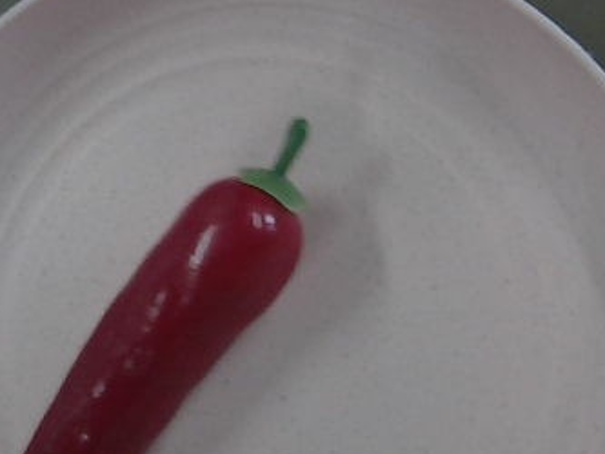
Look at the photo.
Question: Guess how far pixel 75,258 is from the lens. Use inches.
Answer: 9.7 inches

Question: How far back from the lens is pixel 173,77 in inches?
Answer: 9.6 inches

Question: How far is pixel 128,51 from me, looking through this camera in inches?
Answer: 9.5 inches

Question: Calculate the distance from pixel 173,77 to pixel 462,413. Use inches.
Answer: 4.8 inches

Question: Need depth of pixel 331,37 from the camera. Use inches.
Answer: 9.3 inches

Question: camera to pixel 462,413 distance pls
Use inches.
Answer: 9.1 inches

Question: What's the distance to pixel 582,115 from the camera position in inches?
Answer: 8.5 inches

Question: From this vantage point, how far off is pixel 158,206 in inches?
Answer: 9.6 inches

